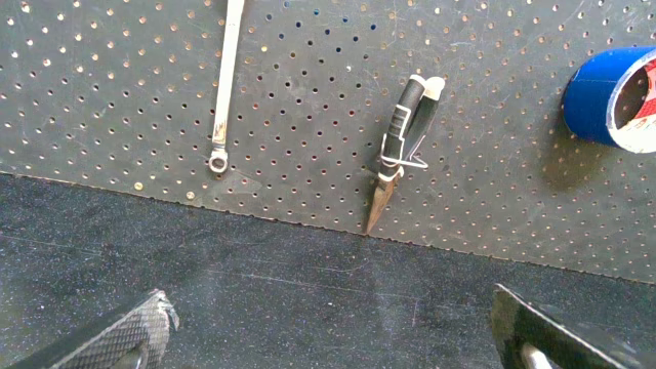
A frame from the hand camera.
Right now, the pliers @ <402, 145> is 23.5 cm from the gripper tips.
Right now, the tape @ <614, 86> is 32.8 cm from the gripper tips.
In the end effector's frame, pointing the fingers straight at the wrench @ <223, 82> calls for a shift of 10.3 cm left and 2.3 cm up.
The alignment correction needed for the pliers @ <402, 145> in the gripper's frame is 6.1 cm right and 2.9 cm down.
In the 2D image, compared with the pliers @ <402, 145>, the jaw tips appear lower.
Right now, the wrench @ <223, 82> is 25.6 cm from the gripper tips.
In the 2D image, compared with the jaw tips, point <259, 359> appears lower.
